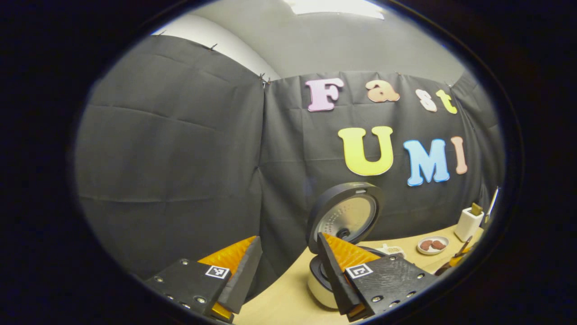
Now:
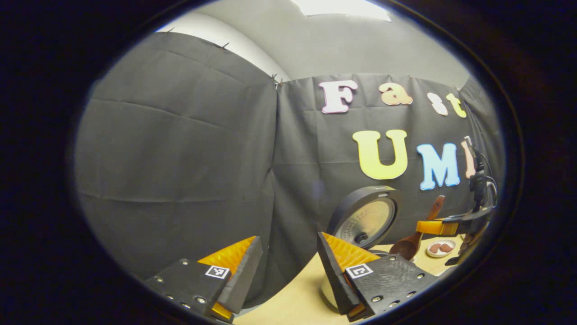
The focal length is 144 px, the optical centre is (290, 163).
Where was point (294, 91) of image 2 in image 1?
[281, 90]
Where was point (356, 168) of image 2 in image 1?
[342, 165]
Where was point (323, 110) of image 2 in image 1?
[309, 108]
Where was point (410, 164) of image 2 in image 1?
[396, 160]
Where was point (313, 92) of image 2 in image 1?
[300, 91]
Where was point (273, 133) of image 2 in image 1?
[260, 132]
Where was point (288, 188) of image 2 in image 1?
[275, 185]
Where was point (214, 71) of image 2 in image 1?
[202, 72]
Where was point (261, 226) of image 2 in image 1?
[250, 223]
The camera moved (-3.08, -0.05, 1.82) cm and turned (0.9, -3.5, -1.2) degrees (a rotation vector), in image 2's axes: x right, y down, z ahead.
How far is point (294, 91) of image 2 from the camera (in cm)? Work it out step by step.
In image 1: (281, 90)
Lens distortion: too large to triangulate
Depth by eye ≈ 108.5 cm
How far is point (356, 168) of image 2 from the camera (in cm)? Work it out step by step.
In image 1: (342, 165)
Lens distortion: too large to triangulate
Depth by eye ≈ 78.3 cm
